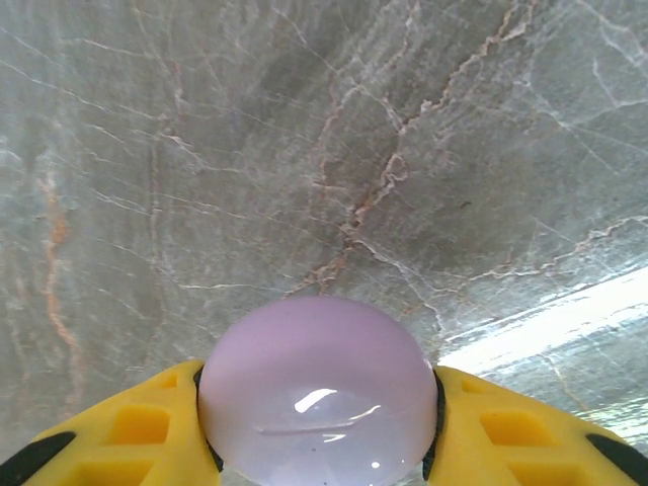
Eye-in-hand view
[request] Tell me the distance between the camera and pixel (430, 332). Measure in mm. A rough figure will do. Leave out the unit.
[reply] 119
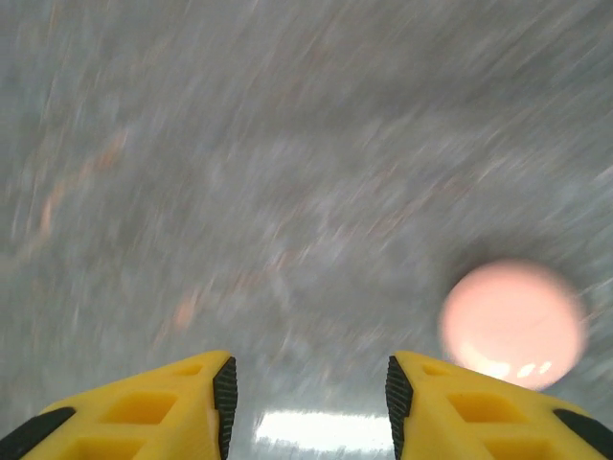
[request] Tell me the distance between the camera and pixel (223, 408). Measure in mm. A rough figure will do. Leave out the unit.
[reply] 82
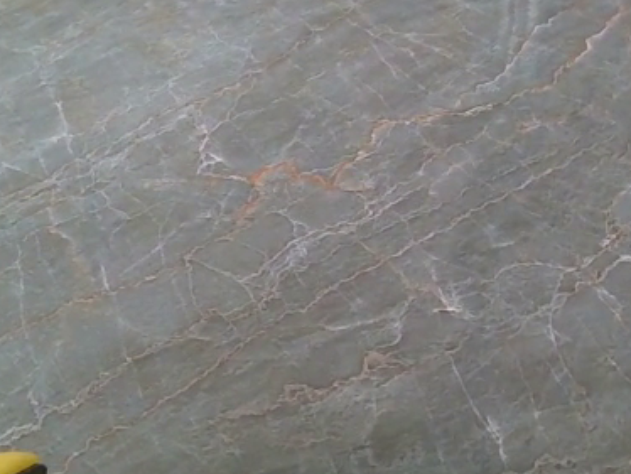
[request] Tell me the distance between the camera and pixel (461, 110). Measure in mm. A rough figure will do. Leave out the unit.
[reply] 243
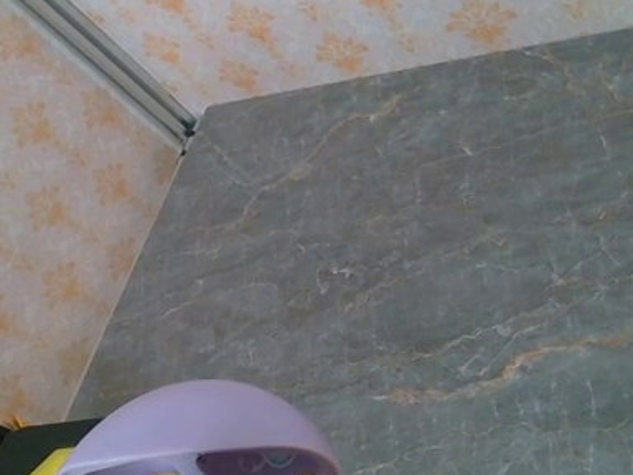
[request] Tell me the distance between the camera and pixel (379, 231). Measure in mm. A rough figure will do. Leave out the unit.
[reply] 549
